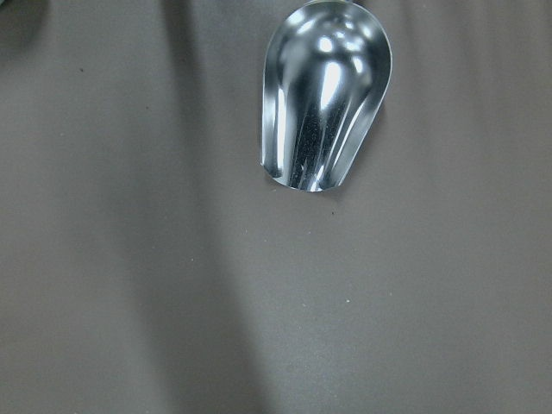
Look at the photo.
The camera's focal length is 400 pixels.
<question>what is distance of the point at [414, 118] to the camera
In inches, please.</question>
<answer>Approx. 13.6 in</answer>
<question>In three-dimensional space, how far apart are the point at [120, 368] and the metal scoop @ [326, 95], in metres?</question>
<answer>Approx. 0.299 m</answer>
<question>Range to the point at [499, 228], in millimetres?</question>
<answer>Approx. 350 mm</answer>
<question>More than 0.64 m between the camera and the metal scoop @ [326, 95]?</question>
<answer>No</answer>
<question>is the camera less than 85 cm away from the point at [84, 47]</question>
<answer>Yes</answer>
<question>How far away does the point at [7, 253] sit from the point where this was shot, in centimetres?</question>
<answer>Approx. 35.5 cm</answer>
